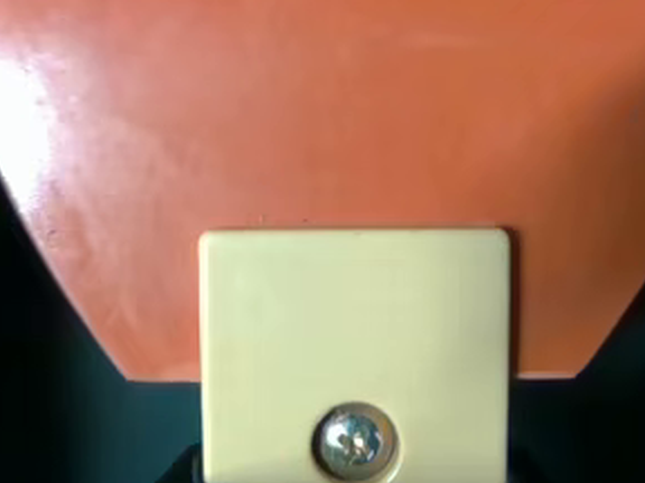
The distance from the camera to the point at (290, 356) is 72 millimetres.
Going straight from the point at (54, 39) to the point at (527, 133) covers 46 millimetres.
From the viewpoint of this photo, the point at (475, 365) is 73 millimetres away.
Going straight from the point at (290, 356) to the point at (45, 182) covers 30 millimetres.
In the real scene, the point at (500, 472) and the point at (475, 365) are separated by 14 millimetres, point to point.
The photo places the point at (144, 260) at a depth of 74 millimetres.
